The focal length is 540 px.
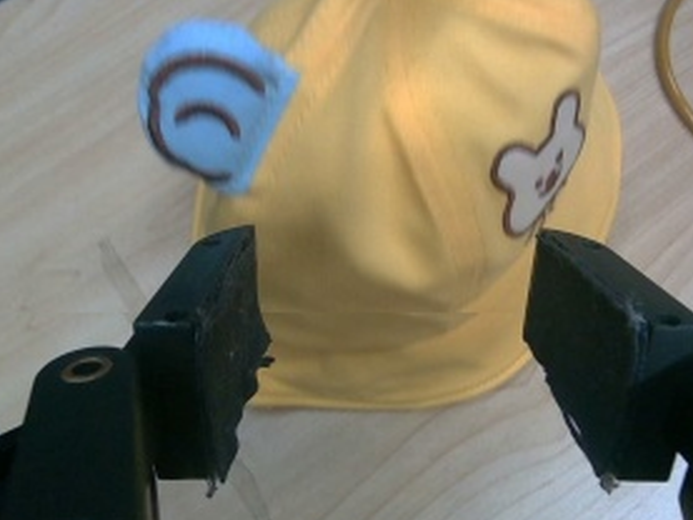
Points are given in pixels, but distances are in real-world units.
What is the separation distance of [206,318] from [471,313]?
14.3 centimetres

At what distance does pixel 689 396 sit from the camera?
0.07 m

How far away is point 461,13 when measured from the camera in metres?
0.16

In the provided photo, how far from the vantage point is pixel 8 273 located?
26.4cm

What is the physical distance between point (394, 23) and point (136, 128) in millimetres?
184

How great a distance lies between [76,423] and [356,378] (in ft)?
0.54

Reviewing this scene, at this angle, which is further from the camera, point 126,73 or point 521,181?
point 126,73

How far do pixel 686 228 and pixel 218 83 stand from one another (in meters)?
0.21

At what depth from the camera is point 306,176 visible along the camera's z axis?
151 millimetres

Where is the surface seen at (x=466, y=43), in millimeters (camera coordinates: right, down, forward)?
(35, -64, 159)

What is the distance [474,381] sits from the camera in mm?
220

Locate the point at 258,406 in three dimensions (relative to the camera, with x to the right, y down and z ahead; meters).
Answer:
(-0.037, 0.061, 0.228)

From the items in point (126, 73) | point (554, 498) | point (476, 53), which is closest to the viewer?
point (476, 53)

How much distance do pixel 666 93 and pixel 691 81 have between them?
14mm

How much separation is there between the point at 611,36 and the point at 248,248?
10.12 inches

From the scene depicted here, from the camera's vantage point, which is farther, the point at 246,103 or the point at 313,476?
the point at 313,476

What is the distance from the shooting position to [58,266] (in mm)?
262

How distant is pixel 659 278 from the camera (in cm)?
23.0

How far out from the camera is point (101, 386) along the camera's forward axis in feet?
0.22

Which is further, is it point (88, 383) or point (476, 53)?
point (476, 53)

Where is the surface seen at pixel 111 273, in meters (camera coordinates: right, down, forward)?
(-0.112, 0.006, 0.258)

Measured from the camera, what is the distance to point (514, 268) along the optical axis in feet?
0.67

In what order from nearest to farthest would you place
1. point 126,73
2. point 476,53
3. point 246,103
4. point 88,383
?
point 88,383, point 246,103, point 476,53, point 126,73
